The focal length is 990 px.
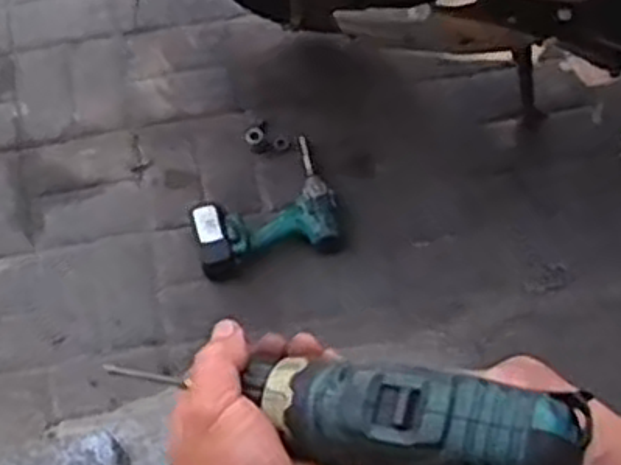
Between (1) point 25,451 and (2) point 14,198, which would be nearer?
(1) point 25,451

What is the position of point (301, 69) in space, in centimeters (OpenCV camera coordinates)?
(-1.7, -28.0, 169.7)

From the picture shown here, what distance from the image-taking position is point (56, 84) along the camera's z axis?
5.617 ft

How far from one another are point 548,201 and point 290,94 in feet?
1.560

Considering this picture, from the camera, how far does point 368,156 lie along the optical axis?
65.86 inches

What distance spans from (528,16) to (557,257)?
1.548 ft

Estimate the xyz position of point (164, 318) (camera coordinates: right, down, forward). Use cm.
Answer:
(-23.6, 13.8, 159.1)

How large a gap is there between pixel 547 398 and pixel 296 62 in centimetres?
133.1

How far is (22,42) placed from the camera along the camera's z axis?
1.738m

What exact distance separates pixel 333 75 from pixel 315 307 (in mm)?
406

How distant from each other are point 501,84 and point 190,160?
1.755 ft

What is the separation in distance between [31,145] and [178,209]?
28.4cm

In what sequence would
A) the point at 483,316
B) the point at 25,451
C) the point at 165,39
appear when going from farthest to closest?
the point at 165,39, the point at 483,316, the point at 25,451

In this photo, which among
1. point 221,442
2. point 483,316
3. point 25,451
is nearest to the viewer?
point 221,442

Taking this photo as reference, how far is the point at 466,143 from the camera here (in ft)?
5.647

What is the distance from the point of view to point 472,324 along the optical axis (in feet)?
5.118

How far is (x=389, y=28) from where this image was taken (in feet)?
4.786

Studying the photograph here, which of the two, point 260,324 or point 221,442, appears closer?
point 221,442

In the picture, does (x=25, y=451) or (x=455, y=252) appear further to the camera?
(x=455, y=252)

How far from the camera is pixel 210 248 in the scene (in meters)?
1.545

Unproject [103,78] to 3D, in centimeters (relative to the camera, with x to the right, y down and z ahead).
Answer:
(-36.4, -27.1, 171.8)

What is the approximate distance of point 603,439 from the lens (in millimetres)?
460

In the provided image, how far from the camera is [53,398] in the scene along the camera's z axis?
5.053ft
